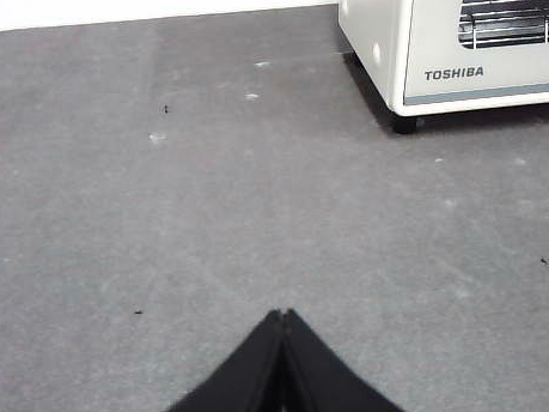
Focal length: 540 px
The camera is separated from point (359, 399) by 3.4 in.
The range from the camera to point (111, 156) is 16.3 in.
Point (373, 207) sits 13.5 in from the camera.
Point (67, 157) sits 16.4 in from the camera.
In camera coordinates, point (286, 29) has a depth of 24.9 in.
